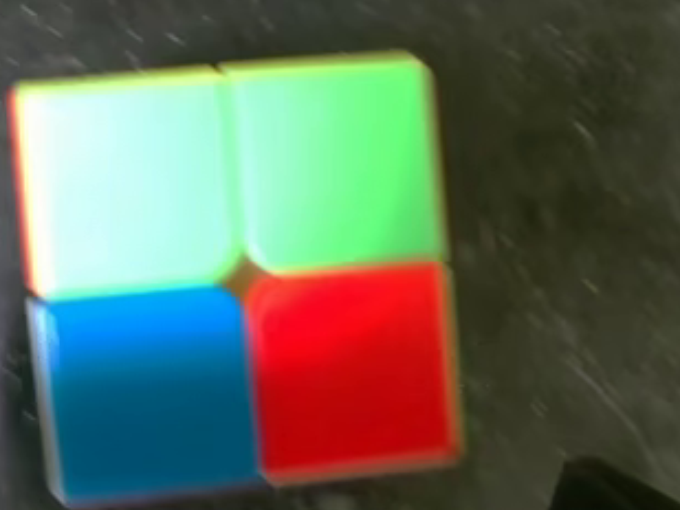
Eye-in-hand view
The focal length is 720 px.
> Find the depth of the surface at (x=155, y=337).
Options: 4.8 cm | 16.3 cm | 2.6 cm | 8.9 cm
8.9 cm
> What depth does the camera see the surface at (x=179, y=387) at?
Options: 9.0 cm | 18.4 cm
9.0 cm
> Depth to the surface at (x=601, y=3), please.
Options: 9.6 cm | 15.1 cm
15.1 cm
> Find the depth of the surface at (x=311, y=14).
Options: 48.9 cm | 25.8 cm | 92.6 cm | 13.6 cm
13.6 cm
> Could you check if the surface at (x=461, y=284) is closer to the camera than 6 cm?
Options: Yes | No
No
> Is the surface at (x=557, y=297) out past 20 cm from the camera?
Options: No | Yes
No
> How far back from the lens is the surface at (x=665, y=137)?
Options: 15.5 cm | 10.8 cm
15.5 cm
